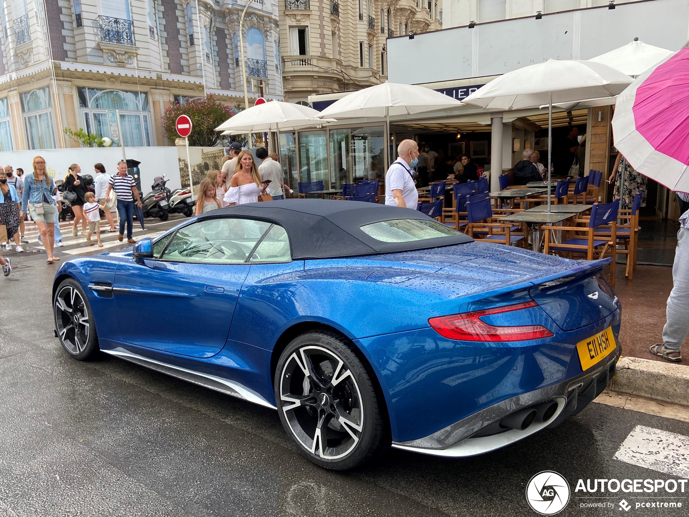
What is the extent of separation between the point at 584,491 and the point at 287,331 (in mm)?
1625

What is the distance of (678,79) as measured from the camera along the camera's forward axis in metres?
3.40

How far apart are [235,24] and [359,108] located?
26.6 metres

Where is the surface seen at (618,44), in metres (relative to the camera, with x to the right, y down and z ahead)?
(6.11, -4.76, 11.98)

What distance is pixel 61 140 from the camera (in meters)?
23.7

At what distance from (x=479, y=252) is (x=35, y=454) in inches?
110

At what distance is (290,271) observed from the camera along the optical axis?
9.89ft

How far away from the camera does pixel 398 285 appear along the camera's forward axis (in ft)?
8.33

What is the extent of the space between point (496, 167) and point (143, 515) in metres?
12.9

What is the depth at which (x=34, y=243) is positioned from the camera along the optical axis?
13164mm

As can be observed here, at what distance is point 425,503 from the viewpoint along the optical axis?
8.07 ft

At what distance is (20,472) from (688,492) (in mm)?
3341

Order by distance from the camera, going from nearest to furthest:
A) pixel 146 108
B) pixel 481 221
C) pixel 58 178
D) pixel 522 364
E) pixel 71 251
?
pixel 522 364 < pixel 481 221 < pixel 71 251 < pixel 58 178 < pixel 146 108

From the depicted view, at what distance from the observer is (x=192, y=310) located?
3.38m

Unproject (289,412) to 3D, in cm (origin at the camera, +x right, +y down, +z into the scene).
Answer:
(-30, 83, 290)

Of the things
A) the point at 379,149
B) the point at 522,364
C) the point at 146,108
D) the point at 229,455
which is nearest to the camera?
the point at 522,364

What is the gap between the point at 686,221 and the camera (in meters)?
3.65

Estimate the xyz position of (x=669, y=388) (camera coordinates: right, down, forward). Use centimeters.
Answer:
(214, 85, 353)

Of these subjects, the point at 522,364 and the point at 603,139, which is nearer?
the point at 522,364

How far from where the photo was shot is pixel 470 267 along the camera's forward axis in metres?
2.80

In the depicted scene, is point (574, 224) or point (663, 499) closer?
point (663, 499)

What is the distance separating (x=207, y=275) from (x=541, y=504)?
221 centimetres

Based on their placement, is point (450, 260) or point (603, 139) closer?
point (450, 260)
